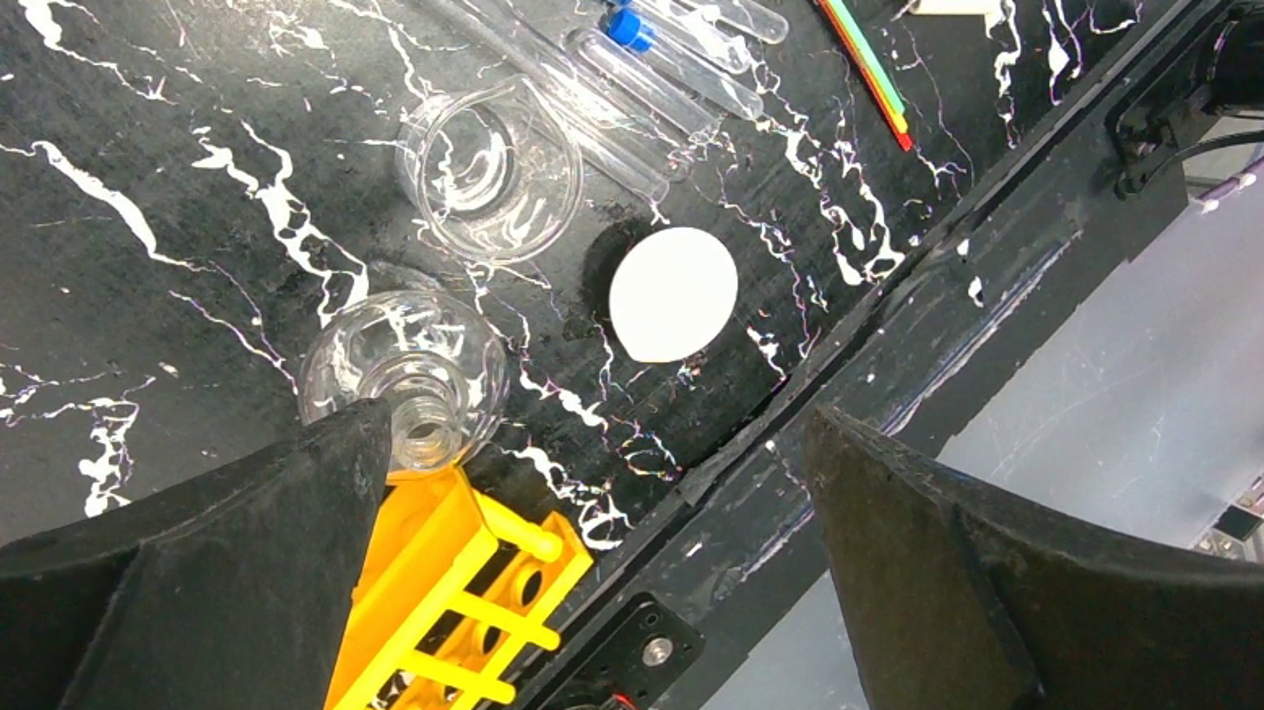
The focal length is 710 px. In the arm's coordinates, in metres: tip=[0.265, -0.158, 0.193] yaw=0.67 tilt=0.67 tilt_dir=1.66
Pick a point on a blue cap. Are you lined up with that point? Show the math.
Blue cap: pixel (629, 31)
Spot straight below the gripper: (434, 249)
Error right in the image ≈ 0.085 m
Error up in the image ≈ 0.088 m
Image right, in the arm's axes = (cos(yaw), sin(yaw)) = (cos(0.67), sin(0.67)) = (0.784, 0.621)
Image up, in the arm's axes = (-sin(yaw), cos(yaw)) = (-0.621, 0.784)
Move = error right × image right + error up × image up = 0.085 × (0.784, 0.621) + 0.088 × (-0.621, 0.784) = (0.012, 0.122) m
Goal = tip + move = (0.265, -0.158) + (0.012, 0.122) = (0.277, -0.036) m
Length of the move = √(0.012² + 0.122²) = 0.123 m
Lined up (within 0.02 m)? 0.123 ≥ 0.02, so no
